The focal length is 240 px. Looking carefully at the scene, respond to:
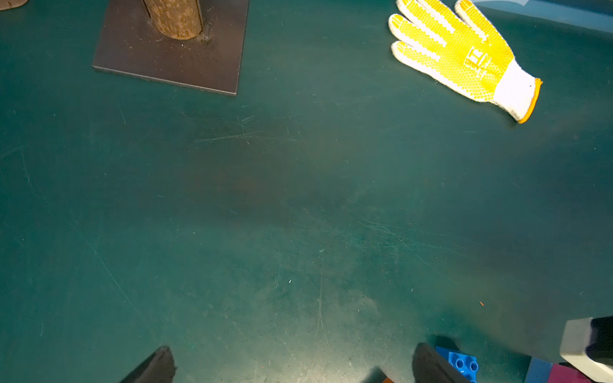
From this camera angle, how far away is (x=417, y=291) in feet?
0.86

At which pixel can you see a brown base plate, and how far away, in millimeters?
(173,48), 266 millimeters

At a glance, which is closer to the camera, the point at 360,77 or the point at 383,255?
the point at 383,255

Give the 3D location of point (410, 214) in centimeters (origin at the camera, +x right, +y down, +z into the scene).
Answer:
(11.9, 2.6, 28.2)

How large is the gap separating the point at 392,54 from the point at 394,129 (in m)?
0.10

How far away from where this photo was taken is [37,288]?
0.19m

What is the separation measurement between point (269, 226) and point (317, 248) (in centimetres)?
5.4

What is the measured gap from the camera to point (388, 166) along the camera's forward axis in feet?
0.95

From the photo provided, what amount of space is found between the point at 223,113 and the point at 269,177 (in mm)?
84

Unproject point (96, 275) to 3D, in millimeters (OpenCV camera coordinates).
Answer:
(-190, 71, 201)

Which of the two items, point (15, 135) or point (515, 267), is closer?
point (15, 135)

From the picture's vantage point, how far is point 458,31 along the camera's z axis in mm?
344

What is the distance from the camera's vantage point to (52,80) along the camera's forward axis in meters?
0.23

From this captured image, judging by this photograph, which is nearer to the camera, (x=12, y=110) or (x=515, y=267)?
(x=12, y=110)

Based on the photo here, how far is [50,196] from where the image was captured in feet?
0.68

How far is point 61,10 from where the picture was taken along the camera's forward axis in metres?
0.25

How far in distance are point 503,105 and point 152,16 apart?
436 mm

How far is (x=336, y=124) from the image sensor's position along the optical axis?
289mm
